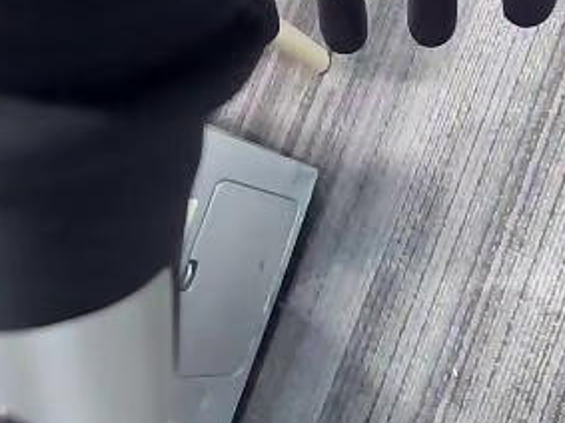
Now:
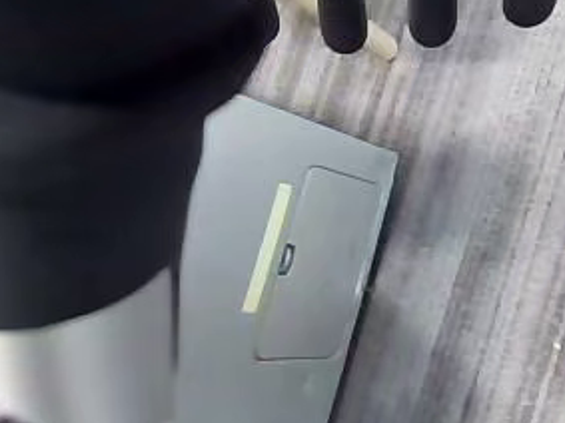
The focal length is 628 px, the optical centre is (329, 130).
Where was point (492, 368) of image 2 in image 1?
[391, 391]
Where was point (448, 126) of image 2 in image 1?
[371, 144]
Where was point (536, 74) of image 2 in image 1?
[458, 98]
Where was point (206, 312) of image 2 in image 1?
hidden
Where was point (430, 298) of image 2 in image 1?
[338, 317]
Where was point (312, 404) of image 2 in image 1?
[210, 420]
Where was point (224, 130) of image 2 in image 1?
hidden
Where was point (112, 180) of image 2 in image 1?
on the gripper
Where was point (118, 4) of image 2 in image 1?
on the gripper
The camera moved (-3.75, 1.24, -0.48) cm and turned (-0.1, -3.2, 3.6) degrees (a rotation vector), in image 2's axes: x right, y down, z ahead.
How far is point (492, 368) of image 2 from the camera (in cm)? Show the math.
Same point in image 1: (391, 391)
Lens distortion: small
Without the rotation = (391, 391) rotated by (0.1, 3.2, -3.6) degrees = (443, 386)
Shift in x = 443 - 492 = -49 px
Pixels from centre = 443 - 329 = 114 px
Depth = (focal length * move right - pixels from centre * move ahead) / shift = (628 * (-3.75) - 114 * (-0.48)) / (-49) = (-2355 - (-54.72)) / (-49) = -2300.28 / (-49) = 46.9 cm
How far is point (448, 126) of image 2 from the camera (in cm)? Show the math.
Same point in image 1: (371, 144)
Lens distortion: small
Without the rotation = (371, 144) rotated by (0.1, 3.2, -3.6) degrees = (407, 139)
Shift in x = 407 - 448 = -41 px
Pixels from centre = 407 - 329 = 78 px
Depth = (focal length * move right - pixels from centre * move ahead) / shift = (628 * (-3.75) - 78 * (-0.48)) / (-41) = (-2355 - (-37.44)) / (-41) = -2317.56 / (-41) = 56.5 cm
